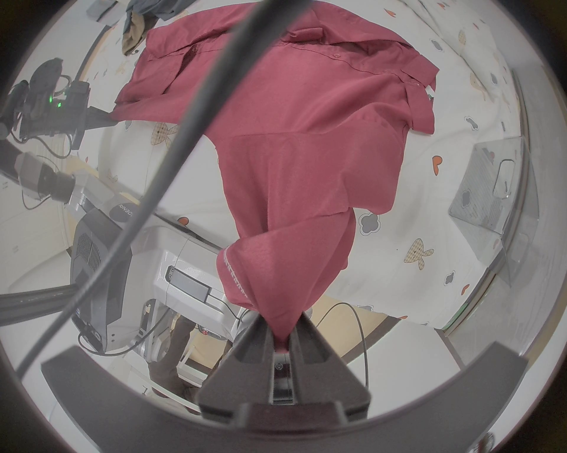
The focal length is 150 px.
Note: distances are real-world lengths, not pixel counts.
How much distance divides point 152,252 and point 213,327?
6.87 inches

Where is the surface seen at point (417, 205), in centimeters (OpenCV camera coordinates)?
(26.2, -4.2, 23.8)

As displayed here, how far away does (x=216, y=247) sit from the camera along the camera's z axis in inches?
12.23

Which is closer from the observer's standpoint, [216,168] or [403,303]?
[216,168]

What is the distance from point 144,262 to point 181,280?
76mm

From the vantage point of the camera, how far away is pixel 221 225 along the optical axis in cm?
29.2

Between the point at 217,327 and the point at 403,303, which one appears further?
the point at 403,303

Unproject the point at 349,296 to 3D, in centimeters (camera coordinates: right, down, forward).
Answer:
(14.9, 15.6, 31.1)

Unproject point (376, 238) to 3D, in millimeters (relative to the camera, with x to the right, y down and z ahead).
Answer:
(179, 22, 267)

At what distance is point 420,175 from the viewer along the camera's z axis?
221 millimetres

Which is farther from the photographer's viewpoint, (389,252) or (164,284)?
(389,252)

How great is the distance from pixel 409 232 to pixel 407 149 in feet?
0.529

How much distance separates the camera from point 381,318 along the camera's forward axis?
844mm

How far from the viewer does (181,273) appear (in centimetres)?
23.2

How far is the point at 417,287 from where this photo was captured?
0.952 feet

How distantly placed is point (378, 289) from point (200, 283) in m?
0.367

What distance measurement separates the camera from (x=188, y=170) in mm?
262

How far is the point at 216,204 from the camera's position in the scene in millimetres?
279

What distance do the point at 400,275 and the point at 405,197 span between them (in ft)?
0.574

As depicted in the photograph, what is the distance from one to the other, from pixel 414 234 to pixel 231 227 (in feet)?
1.223

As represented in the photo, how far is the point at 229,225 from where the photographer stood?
290mm
